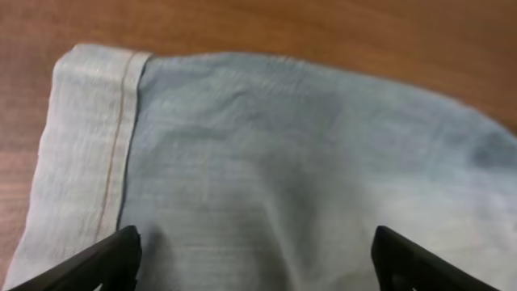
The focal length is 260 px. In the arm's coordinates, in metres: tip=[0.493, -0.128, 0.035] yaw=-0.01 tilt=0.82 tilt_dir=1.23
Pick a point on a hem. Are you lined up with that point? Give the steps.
Hem: pixel (96, 153)
Spot straight below the gripper: (227, 235)
Error right in the picture ≈ -0.066 m
Error up in the picture ≈ 0.036 m
Picture right, in the arm's axes = (cos(yaw), sin(yaw)) = (cos(-0.01), sin(-0.01)) = (1.000, -0.010)
Picture up, in the arm's axes = (-sin(yaw), cos(yaw)) = (0.010, 1.000)
Move = error right · picture right + error up · picture up = -0.066 · (1.000, -0.010) + 0.036 · (0.010, 1.000) = (-0.066, 0.037) m
Goal = tip + move = (0.493, -0.128) + (-0.066, 0.037) = (0.427, -0.091) m
Distance to move = √((-0.066)² + 0.037²) = 0.076 m
Lined up (within 0.02 m)? 0.076 ≥ 0.02, so no
